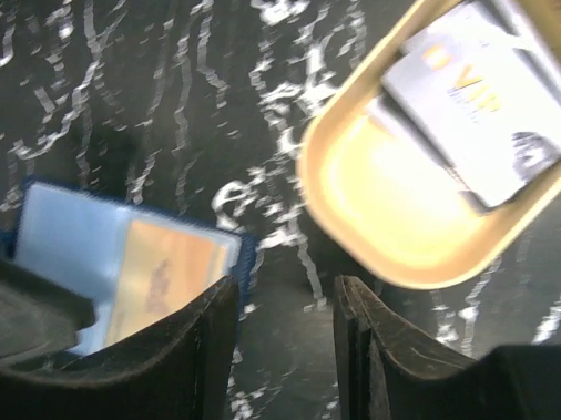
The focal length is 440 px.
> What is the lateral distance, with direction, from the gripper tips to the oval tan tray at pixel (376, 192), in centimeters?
4.6 cm to the right.
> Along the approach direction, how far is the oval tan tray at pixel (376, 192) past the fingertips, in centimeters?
Roughly 8.5 cm.
